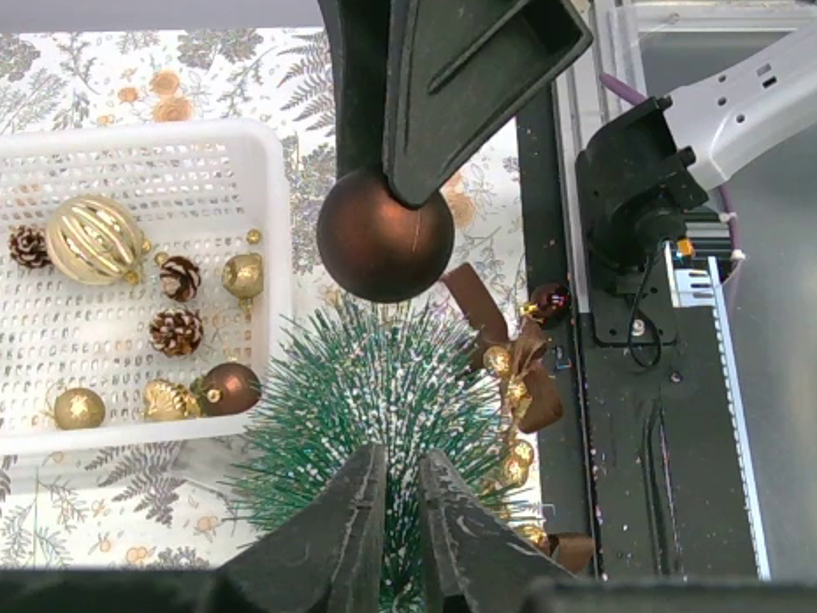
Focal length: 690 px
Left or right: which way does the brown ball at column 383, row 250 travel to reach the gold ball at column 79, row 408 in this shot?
left
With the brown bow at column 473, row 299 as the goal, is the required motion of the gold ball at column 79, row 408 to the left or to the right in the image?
right
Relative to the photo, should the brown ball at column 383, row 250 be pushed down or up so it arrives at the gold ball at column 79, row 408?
down
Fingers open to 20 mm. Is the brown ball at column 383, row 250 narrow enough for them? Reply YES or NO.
NO.
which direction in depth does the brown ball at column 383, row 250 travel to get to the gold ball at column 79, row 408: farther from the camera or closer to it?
farther
